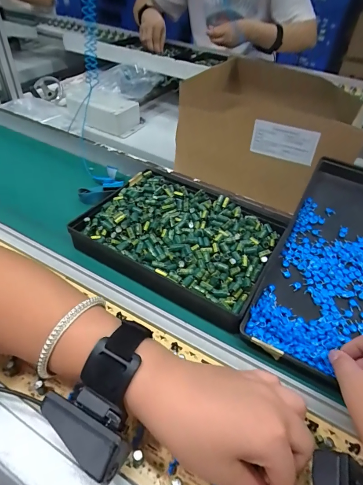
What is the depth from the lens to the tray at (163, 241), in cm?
38.2
